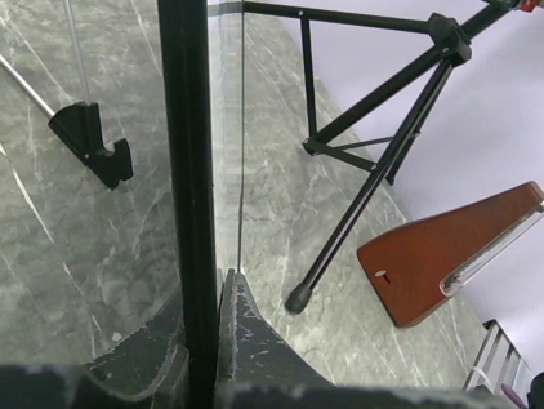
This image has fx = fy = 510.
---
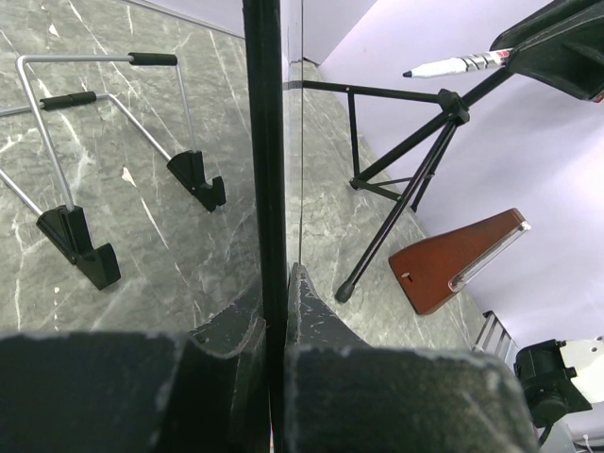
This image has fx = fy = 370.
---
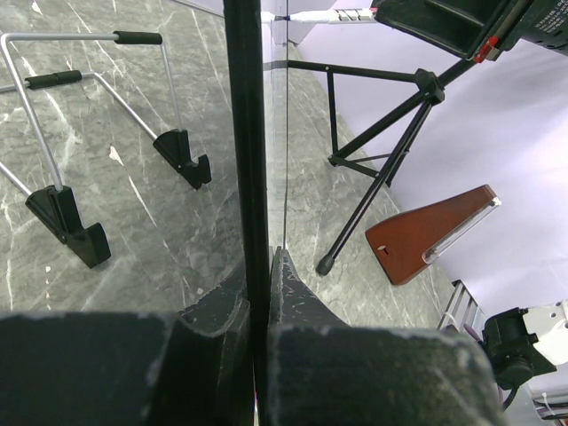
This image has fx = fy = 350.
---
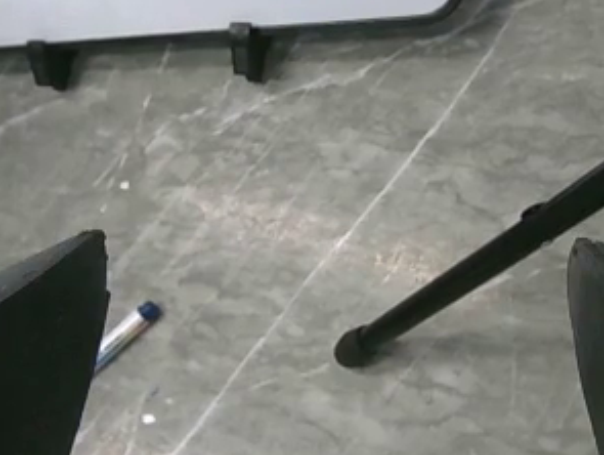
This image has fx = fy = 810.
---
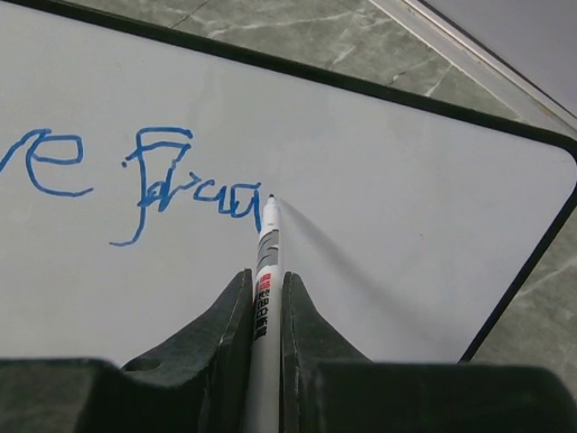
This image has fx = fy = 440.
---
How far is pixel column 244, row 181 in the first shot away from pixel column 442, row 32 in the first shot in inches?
9.6 inches
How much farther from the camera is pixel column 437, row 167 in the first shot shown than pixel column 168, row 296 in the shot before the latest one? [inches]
13.6 inches
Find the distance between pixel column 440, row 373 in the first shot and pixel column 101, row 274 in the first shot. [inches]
17.7 inches
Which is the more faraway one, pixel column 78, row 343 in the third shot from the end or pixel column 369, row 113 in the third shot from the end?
Pixel column 369, row 113 in the third shot from the end
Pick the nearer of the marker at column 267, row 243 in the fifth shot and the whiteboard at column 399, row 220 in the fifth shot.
The marker
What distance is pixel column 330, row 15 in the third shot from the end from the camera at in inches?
10.2 inches
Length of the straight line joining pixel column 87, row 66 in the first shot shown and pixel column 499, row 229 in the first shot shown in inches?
17.3 inches
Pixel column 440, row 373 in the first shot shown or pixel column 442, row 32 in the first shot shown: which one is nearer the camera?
Pixel column 442, row 32 in the first shot shown
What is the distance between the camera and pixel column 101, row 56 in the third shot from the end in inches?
16.1 inches
